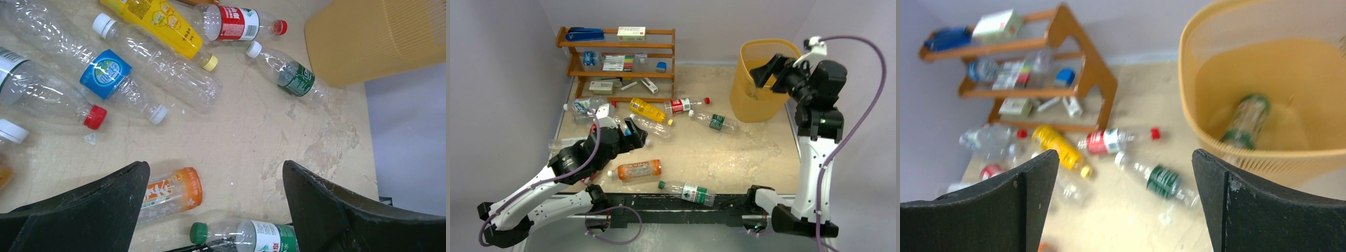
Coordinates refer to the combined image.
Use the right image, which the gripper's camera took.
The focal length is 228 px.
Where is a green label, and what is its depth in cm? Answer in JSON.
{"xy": [1163, 181], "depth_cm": 49.2}
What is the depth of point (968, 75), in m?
0.691
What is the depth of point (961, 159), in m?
0.833
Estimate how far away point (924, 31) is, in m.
0.720
